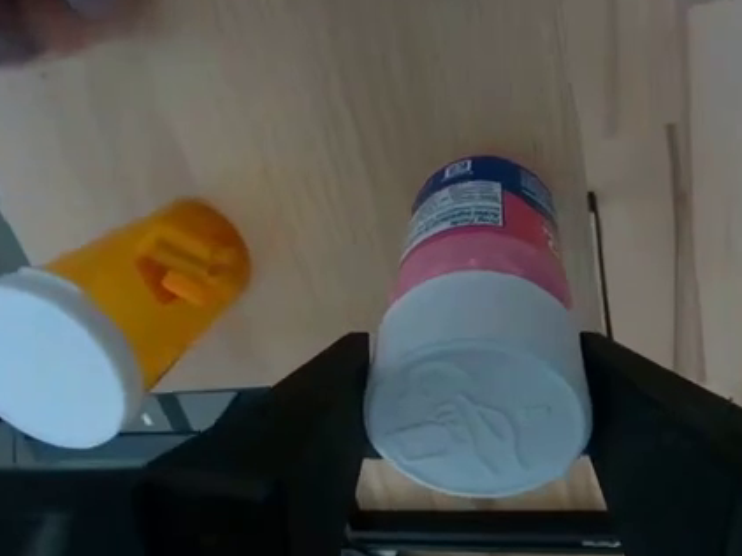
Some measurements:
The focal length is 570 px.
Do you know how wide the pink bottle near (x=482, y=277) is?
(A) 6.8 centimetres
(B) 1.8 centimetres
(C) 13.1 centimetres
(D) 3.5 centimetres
D
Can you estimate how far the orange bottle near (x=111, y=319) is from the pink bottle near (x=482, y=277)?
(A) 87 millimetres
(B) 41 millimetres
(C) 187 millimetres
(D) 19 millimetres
A
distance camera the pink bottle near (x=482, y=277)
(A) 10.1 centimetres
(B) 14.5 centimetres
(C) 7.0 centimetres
A
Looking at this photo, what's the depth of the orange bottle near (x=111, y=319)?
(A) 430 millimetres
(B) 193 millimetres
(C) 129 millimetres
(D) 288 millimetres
C
